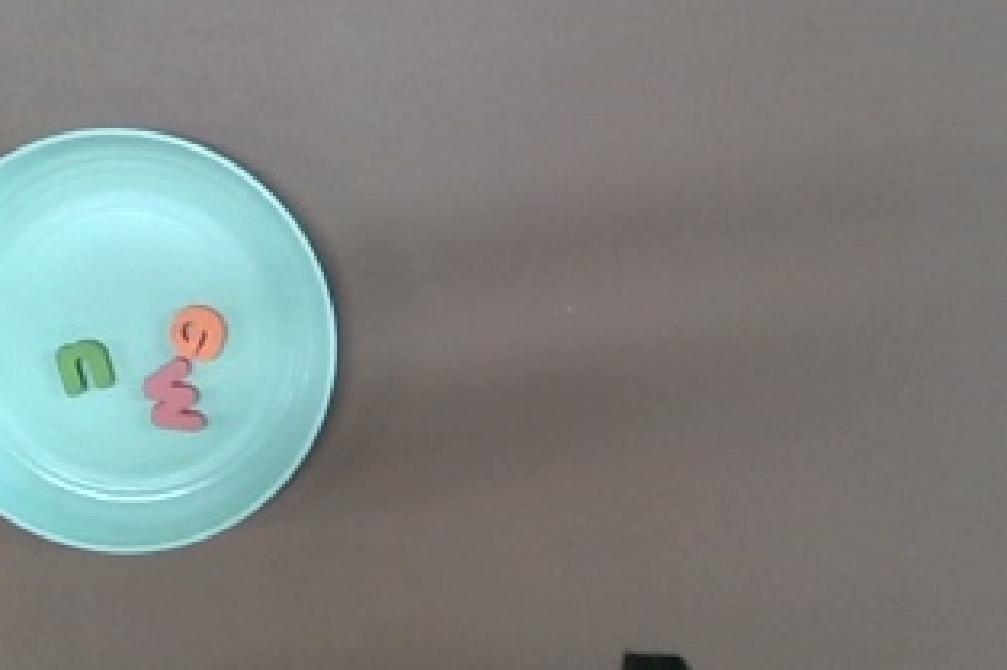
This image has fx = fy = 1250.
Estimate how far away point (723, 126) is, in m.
0.569
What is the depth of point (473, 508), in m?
0.597
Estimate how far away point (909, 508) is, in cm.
58.9
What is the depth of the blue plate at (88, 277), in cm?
58.6
